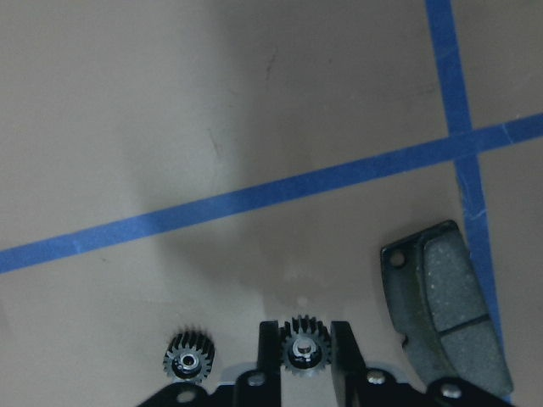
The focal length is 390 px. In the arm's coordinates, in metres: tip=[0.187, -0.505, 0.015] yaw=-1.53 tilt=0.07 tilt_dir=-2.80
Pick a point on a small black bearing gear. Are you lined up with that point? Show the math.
Small black bearing gear: pixel (300, 347)
Spot straight below the gripper: (304, 346)
Error right in the picture ≈ -0.002 m
Error up in the picture ≈ 0.003 m
Picture right, in the arm's axes = (cos(yaw), sin(yaw)) = (cos(-1.53), sin(-1.53)) = (0.041, -0.999)
Picture up, in the arm's axes = (-sin(yaw), cos(yaw)) = (0.999, 0.041)
Move = error right × picture right + error up × picture up = -0.002 × (0.041, -0.999) + 0.003 × (0.999, 0.041) = (0.003, 0.002) m
New position = tip + move = (0.187, -0.505) + (0.003, 0.002) = (0.190, -0.503) m
Distance to move = √(0.003² + 0.002²) = 0.004 m
Lined up (within 0.02 m)? 0.004 < 0.02, so yes
